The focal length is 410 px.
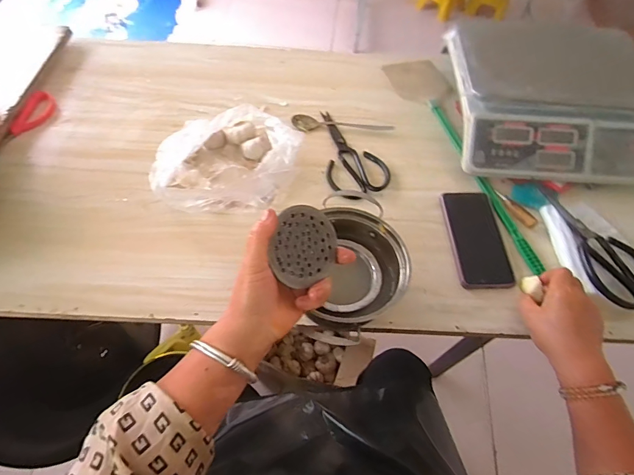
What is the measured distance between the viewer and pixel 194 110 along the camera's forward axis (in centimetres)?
73.8

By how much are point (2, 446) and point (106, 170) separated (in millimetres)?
580

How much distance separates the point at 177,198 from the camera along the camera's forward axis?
1.877 feet

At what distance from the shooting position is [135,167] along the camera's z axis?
25.87 inches

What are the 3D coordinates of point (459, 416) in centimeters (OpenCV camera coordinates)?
(41.6, 52.2, 119.4)

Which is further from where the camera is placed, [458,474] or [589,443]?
[458,474]

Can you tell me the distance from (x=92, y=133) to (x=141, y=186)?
162 mm

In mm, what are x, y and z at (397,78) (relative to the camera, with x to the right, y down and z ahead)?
(165, -329, 844)

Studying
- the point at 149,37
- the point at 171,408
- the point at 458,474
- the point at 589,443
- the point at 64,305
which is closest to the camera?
the point at 171,408

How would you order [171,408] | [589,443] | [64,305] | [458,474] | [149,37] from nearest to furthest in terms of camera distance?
[171,408], [589,443], [64,305], [458,474], [149,37]

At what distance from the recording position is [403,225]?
62.0 cm

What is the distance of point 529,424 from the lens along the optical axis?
3.793ft

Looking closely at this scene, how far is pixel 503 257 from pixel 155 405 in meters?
0.49

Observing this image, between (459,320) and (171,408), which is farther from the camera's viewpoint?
(459,320)

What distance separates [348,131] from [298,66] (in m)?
0.18

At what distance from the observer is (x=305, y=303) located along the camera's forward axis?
0.40 metres

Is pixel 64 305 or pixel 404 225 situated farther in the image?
pixel 404 225

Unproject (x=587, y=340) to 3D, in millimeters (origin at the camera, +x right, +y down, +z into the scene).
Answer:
(302, 115, 461)

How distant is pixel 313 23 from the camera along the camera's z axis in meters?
2.22

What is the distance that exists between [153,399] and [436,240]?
437mm

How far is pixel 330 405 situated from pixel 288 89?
0.57 metres

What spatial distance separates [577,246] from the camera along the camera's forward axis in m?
0.59

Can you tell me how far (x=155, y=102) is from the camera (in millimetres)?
743
